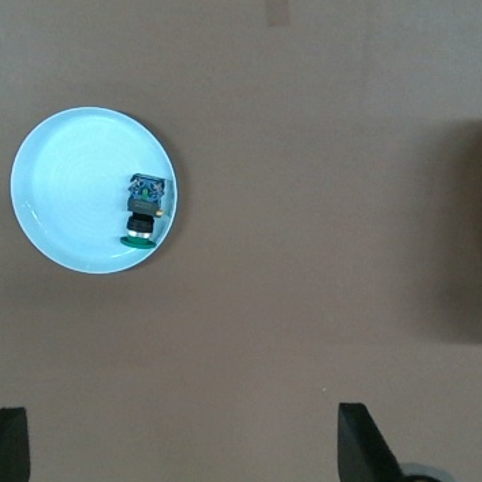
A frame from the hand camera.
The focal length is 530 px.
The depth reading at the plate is 583 mm.
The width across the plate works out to 183 mm.
